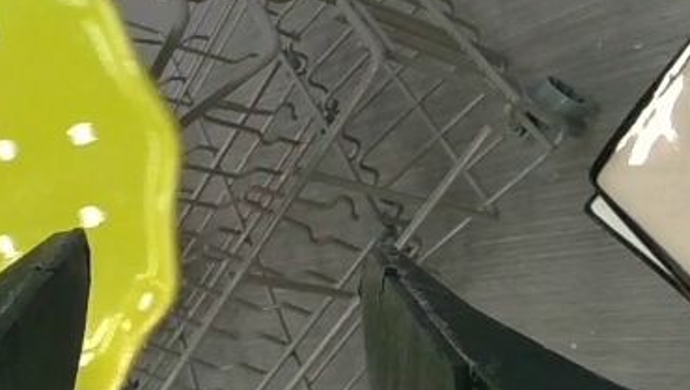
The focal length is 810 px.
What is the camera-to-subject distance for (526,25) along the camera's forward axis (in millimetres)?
472

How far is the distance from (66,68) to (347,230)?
325 millimetres

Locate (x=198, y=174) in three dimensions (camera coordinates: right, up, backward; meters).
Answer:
(-0.135, 0.019, -0.726)

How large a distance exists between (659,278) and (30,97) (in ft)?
0.940

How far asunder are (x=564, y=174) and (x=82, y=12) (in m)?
0.278

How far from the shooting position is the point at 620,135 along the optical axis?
14.83 inches

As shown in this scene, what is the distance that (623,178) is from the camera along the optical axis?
0.373 meters

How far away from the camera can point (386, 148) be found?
0.542 meters

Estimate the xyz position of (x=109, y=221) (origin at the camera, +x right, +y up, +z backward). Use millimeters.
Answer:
(-81, -9, -267)

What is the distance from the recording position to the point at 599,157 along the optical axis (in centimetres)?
38.3

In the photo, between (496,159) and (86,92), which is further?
(496,159)

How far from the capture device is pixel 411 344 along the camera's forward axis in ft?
0.344

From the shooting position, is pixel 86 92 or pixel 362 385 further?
pixel 362 385

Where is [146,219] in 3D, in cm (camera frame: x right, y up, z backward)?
(-6.6, -0.8, -26.2)

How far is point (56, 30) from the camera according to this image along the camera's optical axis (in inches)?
9.80

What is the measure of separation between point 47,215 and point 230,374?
380 millimetres

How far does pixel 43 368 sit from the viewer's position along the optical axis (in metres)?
0.109

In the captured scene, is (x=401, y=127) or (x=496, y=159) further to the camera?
(x=401, y=127)

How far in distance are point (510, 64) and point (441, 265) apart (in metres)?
0.124

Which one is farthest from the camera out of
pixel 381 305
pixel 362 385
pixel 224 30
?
pixel 224 30

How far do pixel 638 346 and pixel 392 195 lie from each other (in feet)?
0.575

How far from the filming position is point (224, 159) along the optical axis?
699 millimetres

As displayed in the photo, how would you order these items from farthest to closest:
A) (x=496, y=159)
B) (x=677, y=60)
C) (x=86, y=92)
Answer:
1. (x=496, y=159)
2. (x=677, y=60)
3. (x=86, y=92)
